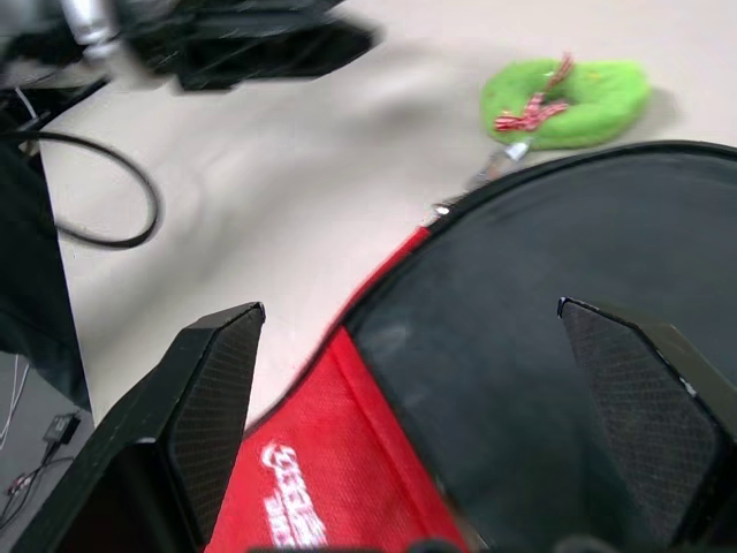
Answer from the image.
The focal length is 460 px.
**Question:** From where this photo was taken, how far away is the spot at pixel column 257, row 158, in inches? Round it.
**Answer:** 12 in

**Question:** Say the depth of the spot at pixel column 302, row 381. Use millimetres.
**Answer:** 185 mm

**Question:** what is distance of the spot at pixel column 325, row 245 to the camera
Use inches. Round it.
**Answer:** 9 in

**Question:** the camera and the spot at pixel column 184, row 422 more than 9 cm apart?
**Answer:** no

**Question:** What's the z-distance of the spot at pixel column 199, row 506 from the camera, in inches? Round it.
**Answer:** 3 in

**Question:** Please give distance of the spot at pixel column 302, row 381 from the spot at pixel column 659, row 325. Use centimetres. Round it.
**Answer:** 14 cm

